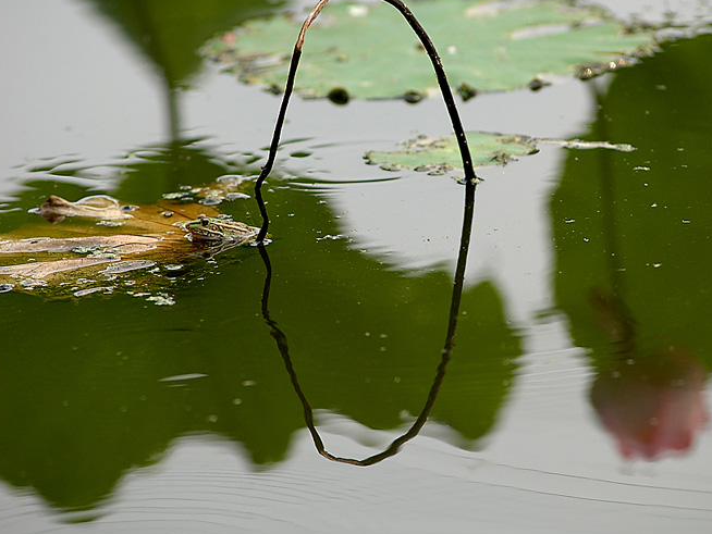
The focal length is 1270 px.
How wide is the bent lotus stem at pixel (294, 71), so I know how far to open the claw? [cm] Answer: 14.9
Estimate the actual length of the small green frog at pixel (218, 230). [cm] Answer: 4.7
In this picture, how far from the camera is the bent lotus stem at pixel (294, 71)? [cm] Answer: 77.2
